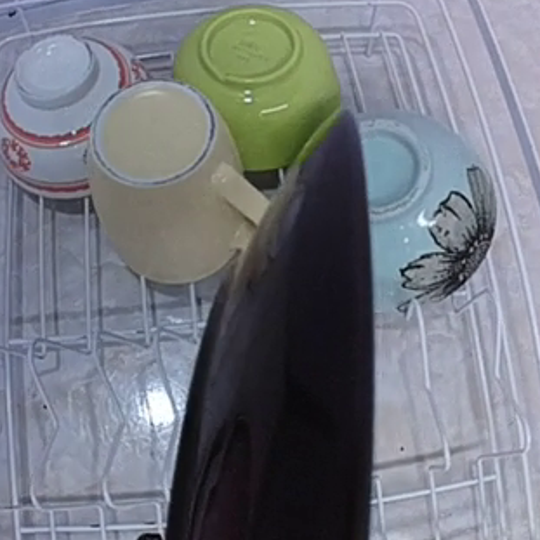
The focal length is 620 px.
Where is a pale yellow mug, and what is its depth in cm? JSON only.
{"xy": [167, 193], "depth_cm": 26.1}
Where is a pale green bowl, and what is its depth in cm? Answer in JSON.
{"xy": [419, 209], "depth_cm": 28.2}
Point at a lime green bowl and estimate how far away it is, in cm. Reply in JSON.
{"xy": [257, 79], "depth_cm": 33.1}
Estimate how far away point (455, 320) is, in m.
0.36
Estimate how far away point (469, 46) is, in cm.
42.7
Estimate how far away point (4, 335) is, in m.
0.37
